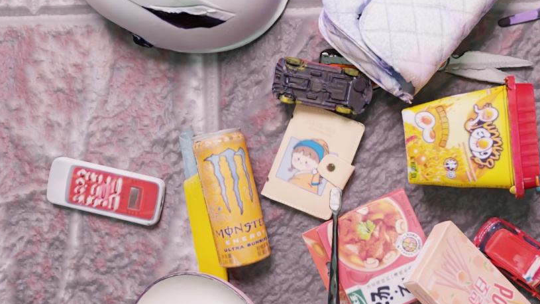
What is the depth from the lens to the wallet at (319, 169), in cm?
67.1
